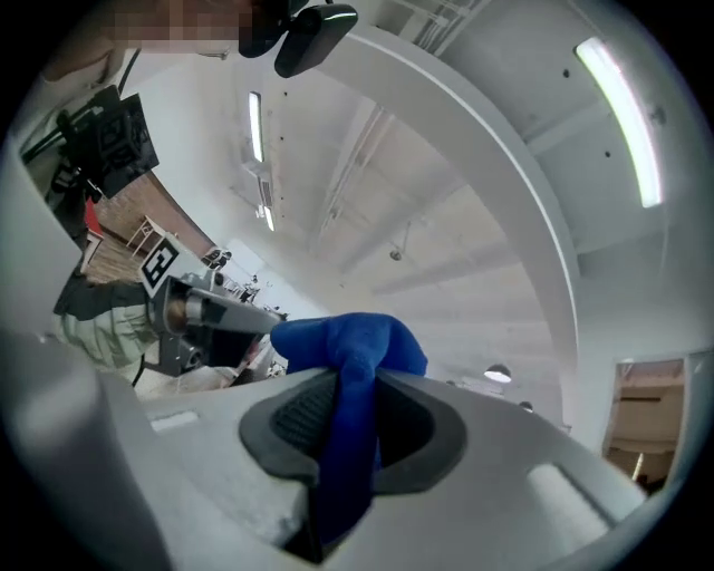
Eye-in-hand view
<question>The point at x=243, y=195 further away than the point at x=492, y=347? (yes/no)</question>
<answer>yes</answer>
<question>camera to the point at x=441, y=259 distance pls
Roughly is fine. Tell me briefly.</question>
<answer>3.0 m from the camera.</answer>
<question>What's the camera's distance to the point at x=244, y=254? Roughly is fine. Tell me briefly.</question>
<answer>5.9 m from the camera.</answer>
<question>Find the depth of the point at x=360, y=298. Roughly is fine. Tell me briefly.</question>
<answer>It's roughly 6.3 m from the lens.</answer>
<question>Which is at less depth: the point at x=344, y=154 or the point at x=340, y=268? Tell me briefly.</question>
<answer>The point at x=344, y=154, it seems.</answer>
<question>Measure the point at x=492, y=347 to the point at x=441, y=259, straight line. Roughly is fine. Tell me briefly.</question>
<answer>2.9 m or so.</answer>
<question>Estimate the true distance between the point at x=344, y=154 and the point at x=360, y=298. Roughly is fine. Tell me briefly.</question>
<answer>Around 4.9 m.</answer>
